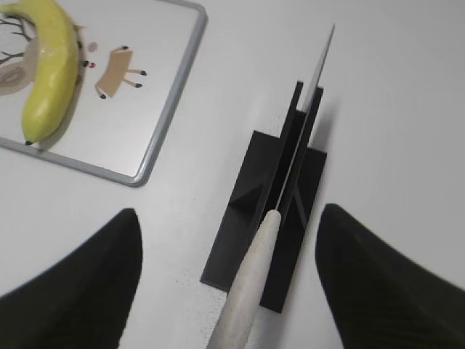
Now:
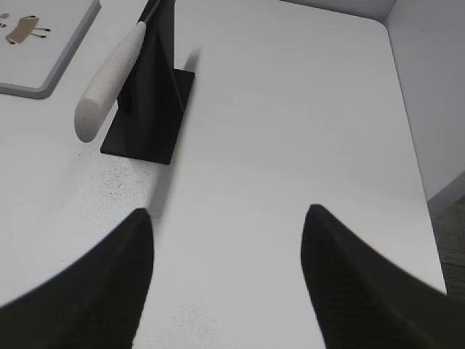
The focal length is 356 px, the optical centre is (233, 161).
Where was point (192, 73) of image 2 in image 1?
[324, 155]
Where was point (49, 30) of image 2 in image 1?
[144, 74]
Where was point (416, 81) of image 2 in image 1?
out of view
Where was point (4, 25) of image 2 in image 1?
[92, 65]
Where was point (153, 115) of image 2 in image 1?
hidden
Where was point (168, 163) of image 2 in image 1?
[279, 311]
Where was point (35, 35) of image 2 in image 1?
[128, 83]
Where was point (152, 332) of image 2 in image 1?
out of view
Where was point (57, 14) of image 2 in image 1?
[155, 44]
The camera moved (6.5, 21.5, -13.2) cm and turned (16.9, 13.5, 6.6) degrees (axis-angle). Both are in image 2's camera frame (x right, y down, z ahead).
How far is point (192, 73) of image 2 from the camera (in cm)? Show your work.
In image 1: (324, 155)
Lens distortion: small
Corrected for the turn = (324, 155) rotated by (-16.9, -13.5, -6.6) degrees = (244, 256)
Shift in y = 256 - 73 = 183 px
Pixels from centre = 256 - 161 = 95 px
Depth = (focal length × move down - pixels from centre × move ahead) / shift = (356 × 21.5 - 95 × (-13.2)) / 183 = (7654 - (-1254)) / 183 = 8908 / 183 = 48.7 cm
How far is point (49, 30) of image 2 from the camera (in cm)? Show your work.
In image 1: (144, 74)
Lens distortion: small
Corrected for the turn = (144, 74) rotated by (-16.9, -13.5, -6.6) degrees = (46, 194)
Shift in y = 194 - 30 = 164 px
Pixels from centre = 194 - 161 = 33 px
Depth = (focal length × move down - pixels from centre × move ahead) / shift = (356 × 21.5 - 33 × (-13.2)) / 164 = (7654 - (-435.6)) / 164 = 8089.6 / 164 = 49.3 cm
